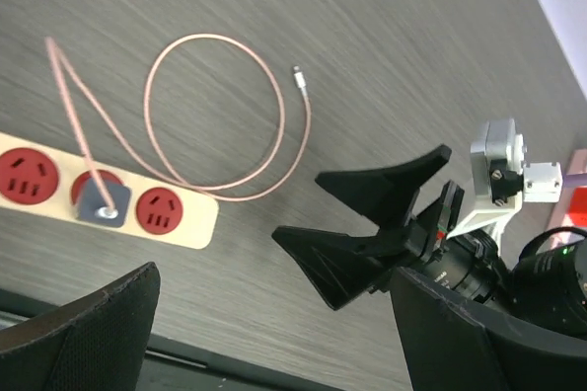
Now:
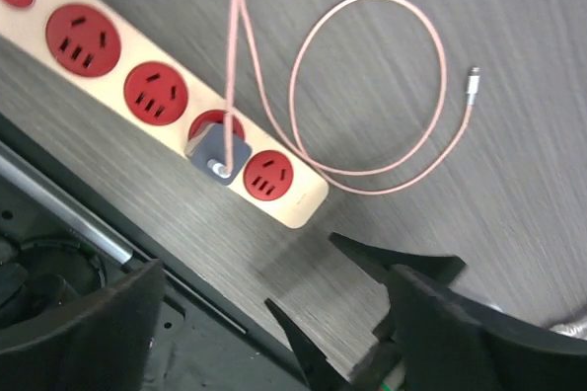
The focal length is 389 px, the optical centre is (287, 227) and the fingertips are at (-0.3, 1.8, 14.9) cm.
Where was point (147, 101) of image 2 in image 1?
[19, 184]
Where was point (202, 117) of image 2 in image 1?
[78, 180]
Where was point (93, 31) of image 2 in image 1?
out of view
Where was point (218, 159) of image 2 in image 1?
[101, 205]
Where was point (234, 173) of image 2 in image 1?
[120, 211]
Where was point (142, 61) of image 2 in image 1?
[1, 152]
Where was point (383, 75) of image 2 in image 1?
[224, 97]
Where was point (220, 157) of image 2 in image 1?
[101, 201]
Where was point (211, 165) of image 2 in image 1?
[97, 212]
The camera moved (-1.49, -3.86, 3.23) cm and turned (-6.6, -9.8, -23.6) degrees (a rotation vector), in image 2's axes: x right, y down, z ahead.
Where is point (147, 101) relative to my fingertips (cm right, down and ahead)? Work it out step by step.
Match in image 1: (19, 184)
Lens distortion: small
With the camera's turn undone = (19, 184) rotated by (6.6, 9.8, 23.6) degrees = (144, 59)
Shift in y = 59 − 101 = -42 px
Pixels from centre = 59 − 227 = -168 px
Depth = (focal length × move down − pixels from centre × move ahead) ÷ shift = (389 × (-3.86) − (-168) × 3.23) ÷ (-42) = (-1501.54 − (-542.64)) ÷ (-42) = -958.9 ÷ (-42) = 22.8 cm
Right of the camera = (x − centre x) × depth ÷ focal length = (147 − 287) × 22.8 ÷ 389 = -8.2 cm
Down from the camera = (y − centre y) × depth ÷ focal length = (101 − 227) × 22.8 ÷ 389 = -7.4 cm
From the fingertips = (right, down, depth) − fingertips = (-8.2, -7.4, 22.8) − (-0.3, 1.8, 14.9) = (-7.9, -9.2, 7.9) cm
Between the fingers? no
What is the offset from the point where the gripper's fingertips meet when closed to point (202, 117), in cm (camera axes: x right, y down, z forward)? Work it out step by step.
Match in image 1: (78, 180)
Lens distortion: small
With the camera's turn undone = (78, 180) rotated by (6.6, 9.8, 23.6) degrees = (193, 75)
Shift in y = 75 − 117 = -42 px
Pixels from centre = 75 − 227 = -152 px
Depth = (focal length × move down − pixels from centre × move ahead) ÷ shift = (389 × (-3.86) − (-152) × 3.23) ÷ (-42) = (-1501.54 − (-490.96)) ÷ (-42) = -1010.58 ÷ (-42) = 24.1 cm
Right of the camera = (x − centre x) × depth ÷ focal length = (202 − 287) × 24.1 ÷ 389 = -5.3 cm
Down from the camera = (y − centre y) × depth ÷ focal length = (117 − 227) × 24.1 ÷ 389 = -6.8 cm
From the fingertips = (right, down, depth) − fingertips = (-5.3, -6.8, 24.1) − (-0.3, 1.8, 14.9) = (-5.0, -8.6, 9.2) cm
Between the fingers? no
